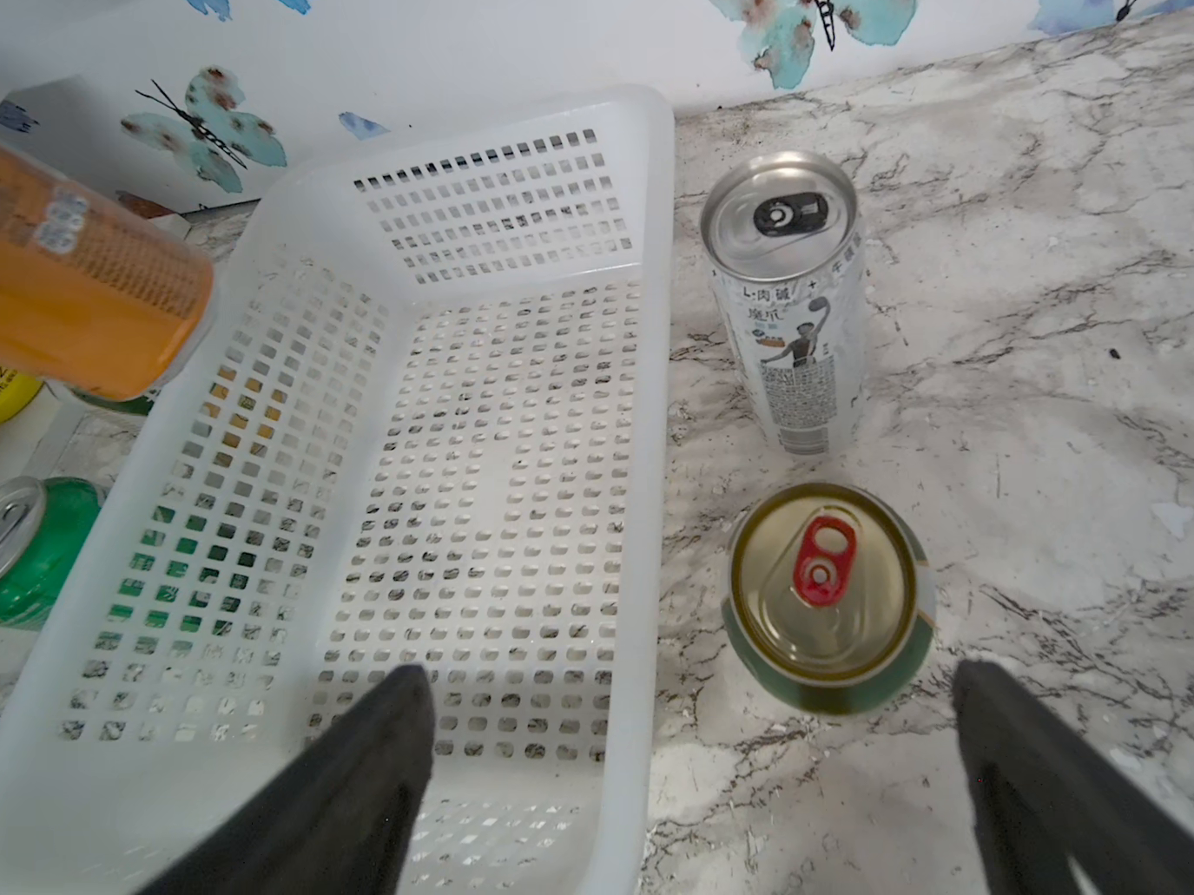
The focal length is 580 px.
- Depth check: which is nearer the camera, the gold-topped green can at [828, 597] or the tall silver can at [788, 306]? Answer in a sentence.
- Of the gold-topped green can at [828, 597] and the tall silver can at [788, 306], the shallower in depth is the gold-topped green can.
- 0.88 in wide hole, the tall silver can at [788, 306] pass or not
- No.
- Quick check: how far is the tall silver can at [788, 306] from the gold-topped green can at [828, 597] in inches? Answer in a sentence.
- In the real scene, the tall silver can at [788, 306] and the gold-topped green can at [828, 597] are separated by 3.3 in, point to point.
